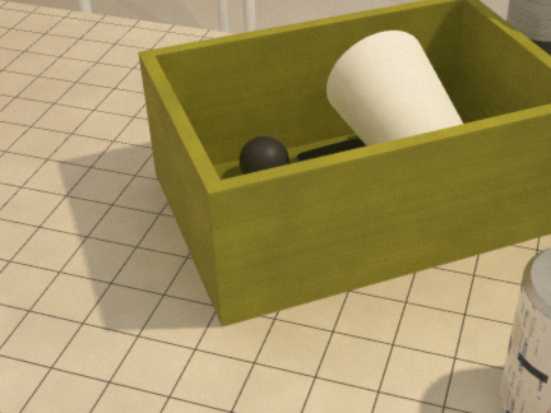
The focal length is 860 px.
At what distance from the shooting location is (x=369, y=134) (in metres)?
0.652

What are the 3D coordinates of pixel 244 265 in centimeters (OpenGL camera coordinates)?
(-2.1, -4.0, -58.9)

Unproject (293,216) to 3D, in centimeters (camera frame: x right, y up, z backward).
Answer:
(1.2, -0.6, -57.8)

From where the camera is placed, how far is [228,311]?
610 millimetres

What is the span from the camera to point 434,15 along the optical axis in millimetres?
754

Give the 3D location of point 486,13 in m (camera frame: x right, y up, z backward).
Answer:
(0.181, 0.166, -0.731)

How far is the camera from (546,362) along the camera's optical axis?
486 millimetres

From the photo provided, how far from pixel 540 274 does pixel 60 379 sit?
1.049 ft

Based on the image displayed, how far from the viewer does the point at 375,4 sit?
2.870m

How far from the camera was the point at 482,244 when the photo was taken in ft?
2.173

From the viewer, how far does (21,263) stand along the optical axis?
67.8 centimetres

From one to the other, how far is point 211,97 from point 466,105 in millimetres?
242

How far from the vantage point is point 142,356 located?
1.960 ft

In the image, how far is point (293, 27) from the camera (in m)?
0.719
